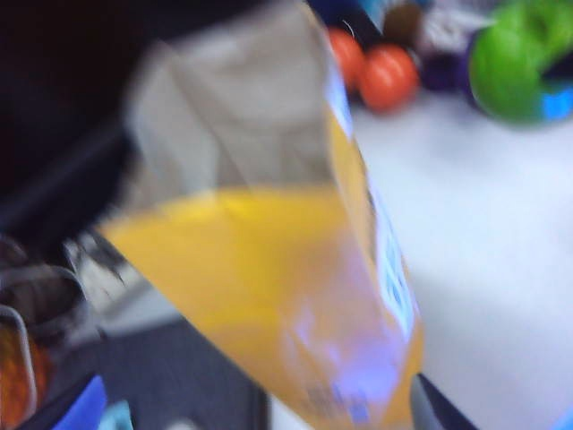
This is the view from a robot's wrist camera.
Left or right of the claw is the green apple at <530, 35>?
From what I can see, right.
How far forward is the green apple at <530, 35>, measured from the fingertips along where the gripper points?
About 192 millimeters.
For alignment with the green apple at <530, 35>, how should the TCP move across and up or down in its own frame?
Move the gripper 143 millimeters right and 57 millimeters up.
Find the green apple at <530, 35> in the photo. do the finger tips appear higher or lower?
In the photo, the finger tips appear lower than the green apple at <530, 35>.
